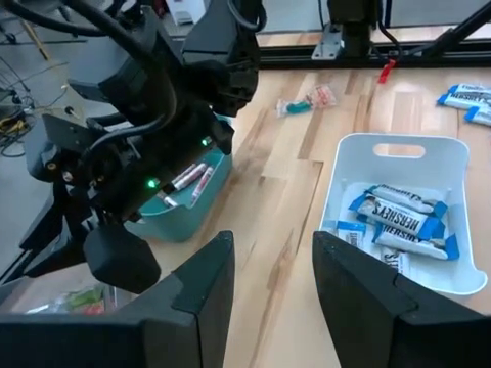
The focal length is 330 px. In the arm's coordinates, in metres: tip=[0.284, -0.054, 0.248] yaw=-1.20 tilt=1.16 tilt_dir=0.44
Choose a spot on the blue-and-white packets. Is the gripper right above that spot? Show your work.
Blue-and-white packets: pixel (395, 217)
Going straight down, the gripper lands: below the picture
Gap right in the picture ≈ 0.131 m
Gap up in the picture ≈ 0.183 m
Picture right, in the arm's axes = (cos(yaw), sin(yaw)) = (cos(-1.20), sin(-1.20)) = (0.362, -0.932)
Picture up, in the arm's axes = (-sin(yaw), cos(yaw)) = (0.932, 0.362)
Move = gap right · picture right + gap up · picture up = 0.131 · (0.362, -0.932) + 0.183 · (0.932, 0.362) = (0.218, -0.056) m
Goal = tip + move = (0.284, -0.054) + (0.218, -0.056) = (0.502, -0.110) m
Length of the move = √(0.218² + (-0.056)²) = 0.225 m
Lined up (within 0.02 m)? 0.225 ≥ 0.02, so no
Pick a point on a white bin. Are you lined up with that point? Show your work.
White bin: pixel (467, 275)
Going straight down, the gripper lands: below the picture
Gap right in the picture ≈ 0.162 m
Gap up in the picture ≈ 0.091 m
Picture right, in the arm's axes = (cos(yaw), sin(yaw)) = (cos(-1.20), sin(-1.20)) = (0.362, -0.932)
Picture up, in the arm's axes = (-sin(yaw), cos(yaw)) = (0.932, 0.362)
Move = gap right · picture right + gap up · picture up = 0.162 · (0.362, -0.932) + 0.091 · (0.932, 0.362) = (0.143, -0.118) m
Goal = tip + move = (0.284, -0.054) + (0.143, -0.118) = (0.427, -0.172) m
Length of the move = √(0.143² + (-0.118)²) = 0.185 m
Lined up (within 0.02 m)? 0.185 ≥ 0.02, so no
